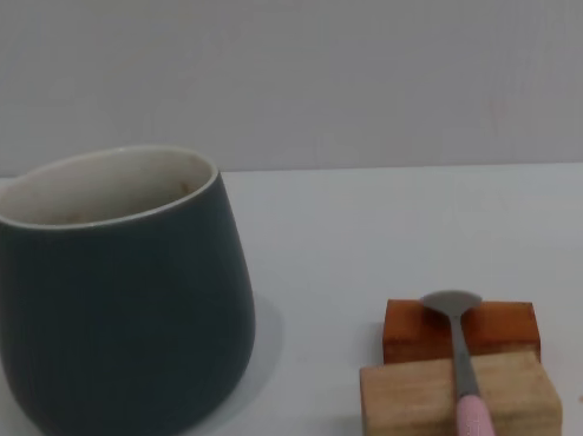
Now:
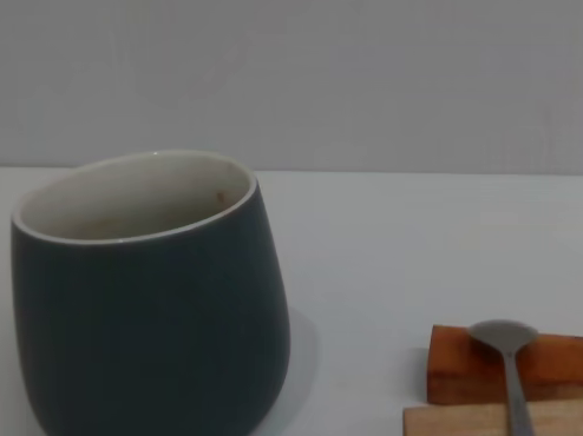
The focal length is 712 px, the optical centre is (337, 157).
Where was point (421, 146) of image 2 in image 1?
[376, 141]
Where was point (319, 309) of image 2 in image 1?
[282, 293]
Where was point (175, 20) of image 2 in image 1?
[133, 28]
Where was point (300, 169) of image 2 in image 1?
[260, 168]
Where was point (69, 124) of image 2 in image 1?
[31, 133]
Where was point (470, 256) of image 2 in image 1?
[423, 240]
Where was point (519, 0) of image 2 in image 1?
[461, 0]
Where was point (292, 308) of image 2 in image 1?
[256, 294]
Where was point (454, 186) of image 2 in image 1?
[408, 178]
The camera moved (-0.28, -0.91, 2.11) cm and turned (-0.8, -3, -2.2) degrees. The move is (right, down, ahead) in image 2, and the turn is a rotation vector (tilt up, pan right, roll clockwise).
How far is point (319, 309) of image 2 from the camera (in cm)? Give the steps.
In image 1: (282, 293)
Lens distortion: small
Corrected for the turn = (282, 293) rotated by (0.8, 3, 2.2) degrees = (315, 281)
Parallax in y = 281 - 309 = -28 px
Pixels from centre = 281 - 157 = 124 px
Depth = (focal length * move down - pixels from centre * move ahead) / parallax = (712 * (-0.91) - 124 * 2.11) / (-28) = (-647.92 - 261.64) / (-28) = -909.56 / (-28) = 32.5 cm
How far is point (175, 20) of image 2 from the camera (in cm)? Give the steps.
In image 1: (133, 28)
Lens distortion: small
Corrected for the turn = (133, 28) rotated by (0.8, 3, 2.2) degrees = (177, 13)
Parallax in y = 13 - 20 = -7 px, too small to triangulate
Estimated depth ~ 46.0 cm
